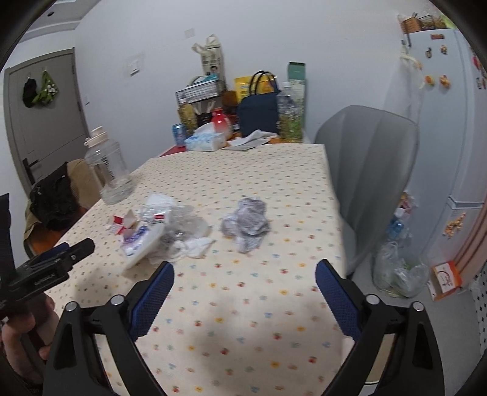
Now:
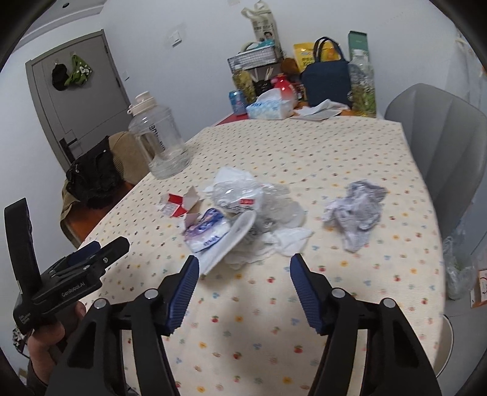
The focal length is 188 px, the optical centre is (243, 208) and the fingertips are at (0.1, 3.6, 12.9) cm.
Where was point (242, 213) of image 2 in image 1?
[155, 225]
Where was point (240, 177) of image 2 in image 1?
[164, 201]
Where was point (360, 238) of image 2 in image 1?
[250, 242]
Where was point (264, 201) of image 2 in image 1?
[172, 216]
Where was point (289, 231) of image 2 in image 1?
[195, 240]
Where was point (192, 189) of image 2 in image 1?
[130, 212]
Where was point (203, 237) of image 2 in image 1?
[133, 244]
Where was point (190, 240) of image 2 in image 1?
[125, 247]
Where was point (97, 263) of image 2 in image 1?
[66, 259]
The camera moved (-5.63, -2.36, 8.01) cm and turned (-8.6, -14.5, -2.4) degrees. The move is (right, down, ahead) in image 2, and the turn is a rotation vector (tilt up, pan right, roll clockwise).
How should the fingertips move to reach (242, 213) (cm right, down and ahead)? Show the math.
Match in image 1: (155, 225)
Lens distortion: too large to triangulate
Depth ≈ 17.9 cm
Right of the camera = (x - centre x) · depth / focal length = (242 - 243) · 17.9 / 188 = -0.1 cm
Down from the camera = (y - centre y) · depth / focal length = (213 - 208) · 17.9 / 188 = 0.5 cm
Offset = (right, down, depth) - fingertips = (-0.1, 0.5, 17.9) - (0.1, 3.6, 12.9) = (-0.2, -3.1, 5.0) cm
Would closing now pinch that exact spot? no
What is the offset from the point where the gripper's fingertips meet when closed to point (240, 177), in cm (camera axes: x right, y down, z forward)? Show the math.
Match in image 1: (164, 201)
Lens distortion: too large to triangulate
Depth ≈ 27.2 cm
Right of the camera = (x - centre x) · depth / focal length = (240 - 243) · 27.2 / 188 = -0.4 cm
Down from the camera = (y - centre y) · depth / focal length = (177 - 208) · 27.2 / 188 = -4.5 cm
Offset = (right, down, depth) - fingertips = (-0.4, -4.5, 27.2) - (0.1, 3.6, 12.9) = (-0.5, -8.1, 14.3) cm
Would closing now pinch that exact spot? no
